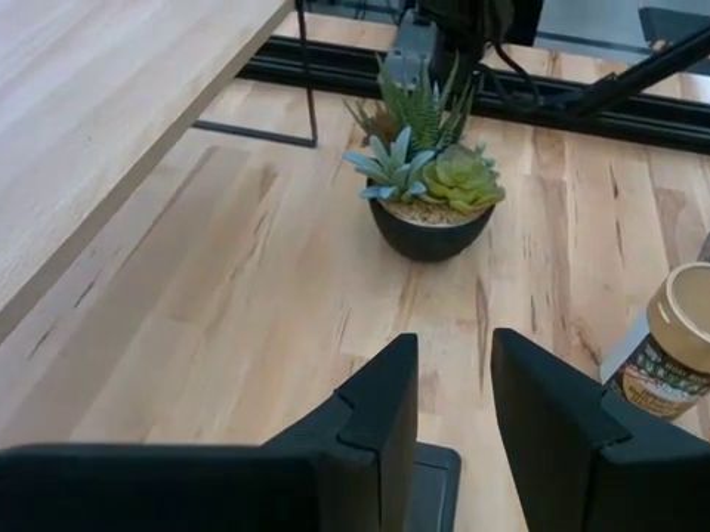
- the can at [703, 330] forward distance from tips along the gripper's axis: 0.132 m
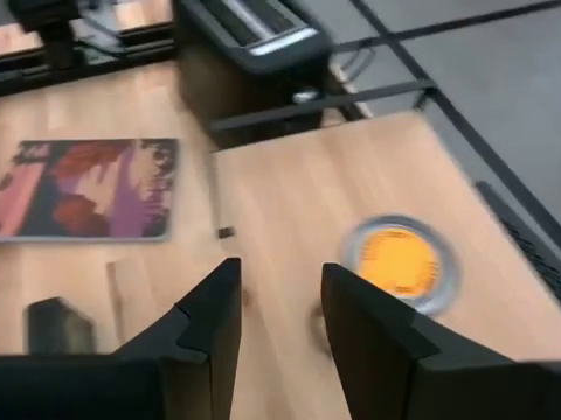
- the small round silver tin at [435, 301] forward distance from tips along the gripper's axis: 0.123 m
